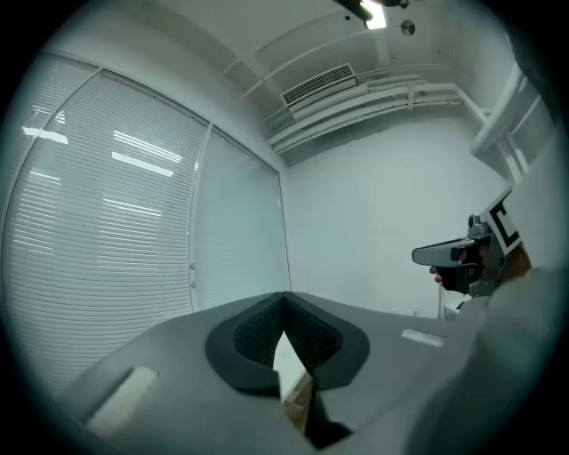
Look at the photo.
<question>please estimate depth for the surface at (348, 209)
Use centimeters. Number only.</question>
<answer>151</answer>
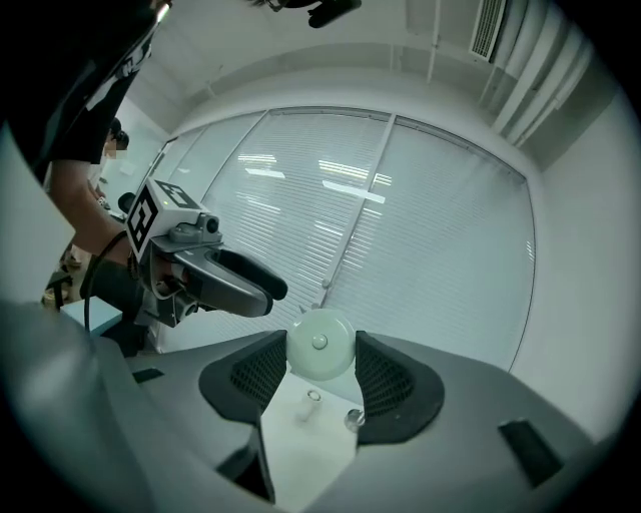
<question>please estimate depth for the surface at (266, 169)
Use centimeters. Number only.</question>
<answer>84</answer>
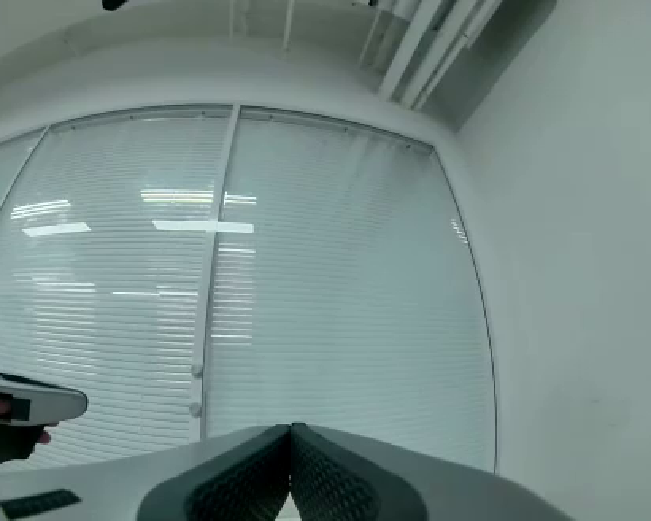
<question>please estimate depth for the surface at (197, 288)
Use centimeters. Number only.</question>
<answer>65</answer>
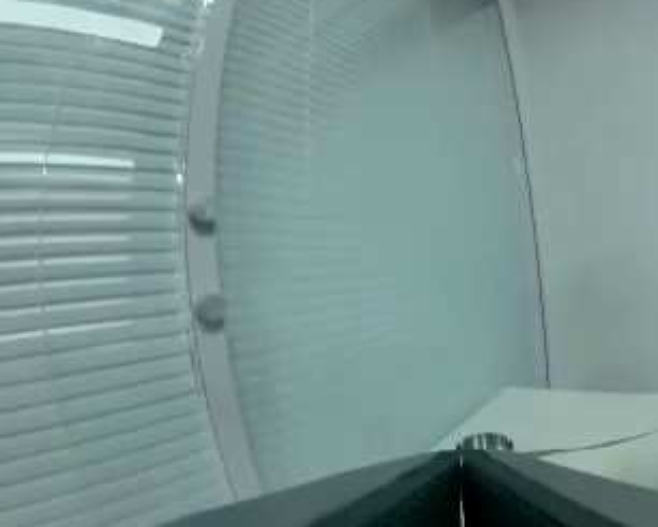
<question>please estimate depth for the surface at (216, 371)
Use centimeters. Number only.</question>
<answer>38</answer>
